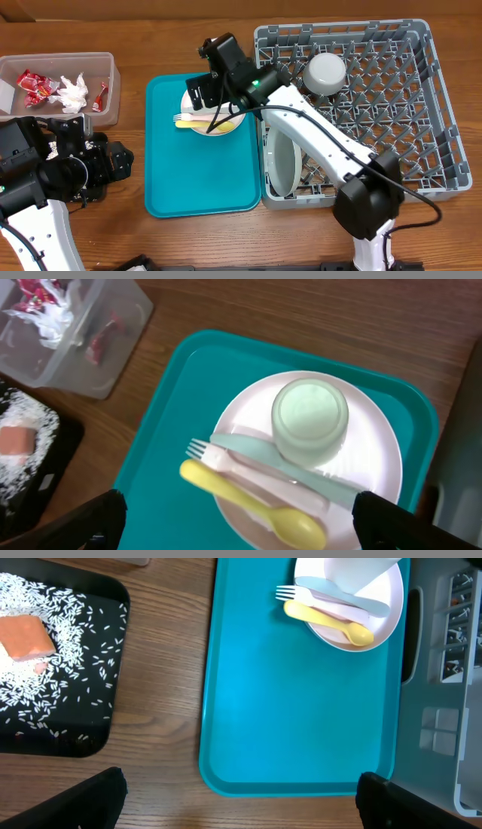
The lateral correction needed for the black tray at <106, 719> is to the left.
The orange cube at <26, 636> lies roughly 27.4 centimetres from the fingertips.
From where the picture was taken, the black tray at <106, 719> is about 28.2 centimetres away.
